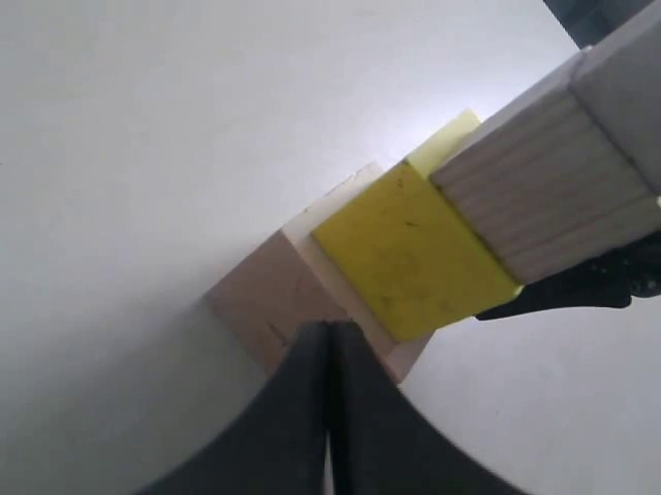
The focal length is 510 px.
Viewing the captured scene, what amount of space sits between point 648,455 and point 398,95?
36.0 cm

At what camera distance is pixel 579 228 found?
5.93 inches

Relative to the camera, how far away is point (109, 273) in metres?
0.237

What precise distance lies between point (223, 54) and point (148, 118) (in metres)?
0.082

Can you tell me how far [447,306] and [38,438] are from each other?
16.3 centimetres

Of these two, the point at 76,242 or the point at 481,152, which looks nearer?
the point at 481,152

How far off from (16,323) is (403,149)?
292 millimetres

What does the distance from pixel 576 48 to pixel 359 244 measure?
73.3 centimetres

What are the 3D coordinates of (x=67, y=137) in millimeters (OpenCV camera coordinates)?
(-130, -43, 255)

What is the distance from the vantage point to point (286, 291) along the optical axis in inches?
8.56

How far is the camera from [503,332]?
381mm

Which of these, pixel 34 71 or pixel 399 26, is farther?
pixel 399 26

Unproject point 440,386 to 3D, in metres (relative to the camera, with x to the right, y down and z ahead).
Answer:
(0.070, 0.102, 0.322)

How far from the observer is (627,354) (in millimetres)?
464

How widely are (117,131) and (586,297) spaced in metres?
0.238

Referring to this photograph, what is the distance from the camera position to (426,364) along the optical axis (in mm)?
323

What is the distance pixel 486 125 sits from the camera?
0.574 ft

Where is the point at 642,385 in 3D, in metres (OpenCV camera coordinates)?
(0.280, 0.143, 0.458)

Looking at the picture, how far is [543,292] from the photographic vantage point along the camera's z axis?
20.2 cm

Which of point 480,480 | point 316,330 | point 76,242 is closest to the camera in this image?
point 480,480

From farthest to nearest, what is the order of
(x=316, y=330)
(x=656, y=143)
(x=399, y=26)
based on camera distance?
1. (x=399, y=26)
2. (x=656, y=143)
3. (x=316, y=330)

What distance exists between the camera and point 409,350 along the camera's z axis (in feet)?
0.701

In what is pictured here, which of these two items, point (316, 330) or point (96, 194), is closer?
point (316, 330)
